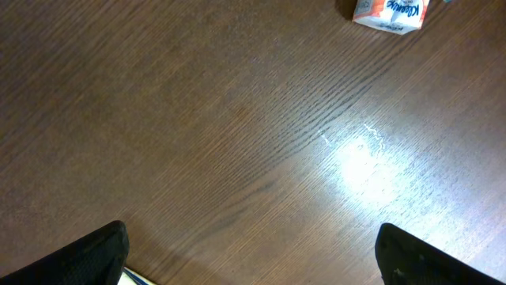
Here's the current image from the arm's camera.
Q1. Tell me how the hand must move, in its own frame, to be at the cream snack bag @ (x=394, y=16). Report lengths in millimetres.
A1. The gripper-frame move from the fingertips to the cream snack bag @ (x=394, y=16) is 114 millimeters to the right, 78 millimeters up and 156 millimeters forward.

